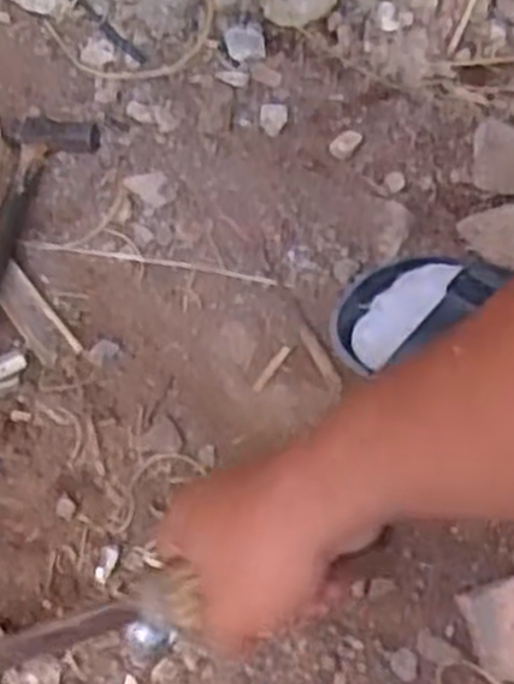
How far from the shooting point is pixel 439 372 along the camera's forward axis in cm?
35.5

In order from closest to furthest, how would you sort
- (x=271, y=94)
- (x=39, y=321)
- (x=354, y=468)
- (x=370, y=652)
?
(x=354, y=468)
(x=370, y=652)
(x=39, y=321)
(x=271, y=94)

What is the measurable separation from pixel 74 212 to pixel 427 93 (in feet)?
0.977

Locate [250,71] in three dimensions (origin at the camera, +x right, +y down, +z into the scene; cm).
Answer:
(-0.4, -22.2, 76.4)

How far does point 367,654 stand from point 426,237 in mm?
286

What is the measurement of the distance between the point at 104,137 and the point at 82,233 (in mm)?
86

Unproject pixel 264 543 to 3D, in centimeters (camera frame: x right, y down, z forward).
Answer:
(0.2, 8.5, 42.4)

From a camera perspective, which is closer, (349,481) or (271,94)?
(349,481)

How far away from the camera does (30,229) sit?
2.347 ft

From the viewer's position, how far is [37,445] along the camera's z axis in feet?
2.169

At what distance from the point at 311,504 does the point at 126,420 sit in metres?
0.287

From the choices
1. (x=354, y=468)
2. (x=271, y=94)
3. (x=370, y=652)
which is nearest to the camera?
(x=354, y=468)

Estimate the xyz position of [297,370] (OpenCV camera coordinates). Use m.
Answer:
(0.028, 0.019, 0.679)

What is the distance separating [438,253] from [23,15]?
15.42 inches

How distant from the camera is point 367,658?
2.019 ft

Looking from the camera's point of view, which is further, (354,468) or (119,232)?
(119,232)

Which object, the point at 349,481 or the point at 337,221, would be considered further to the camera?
the point at 337,221

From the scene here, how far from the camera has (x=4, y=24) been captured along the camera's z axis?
76.3 cm

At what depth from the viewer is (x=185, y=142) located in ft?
2.418

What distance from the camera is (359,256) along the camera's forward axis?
27.49 inches

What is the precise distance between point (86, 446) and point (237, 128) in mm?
276

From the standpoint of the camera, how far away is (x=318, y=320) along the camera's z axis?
0.694 meters

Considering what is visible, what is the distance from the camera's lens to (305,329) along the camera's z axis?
0.690 m
